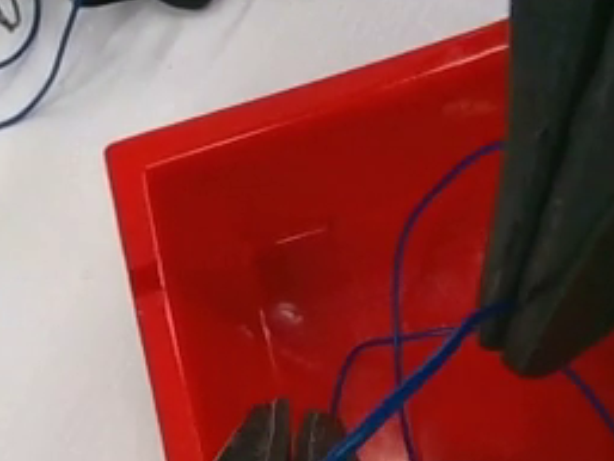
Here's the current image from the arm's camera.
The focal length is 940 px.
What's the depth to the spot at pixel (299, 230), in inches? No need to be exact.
11 inches.
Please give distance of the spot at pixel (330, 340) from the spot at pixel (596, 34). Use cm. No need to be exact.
18 centimeters.
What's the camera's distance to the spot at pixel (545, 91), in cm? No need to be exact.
11 centimeters.
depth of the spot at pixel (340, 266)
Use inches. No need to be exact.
11 inches.
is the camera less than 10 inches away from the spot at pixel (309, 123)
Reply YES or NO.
YES.
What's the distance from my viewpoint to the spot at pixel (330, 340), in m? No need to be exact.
0.27 meters.
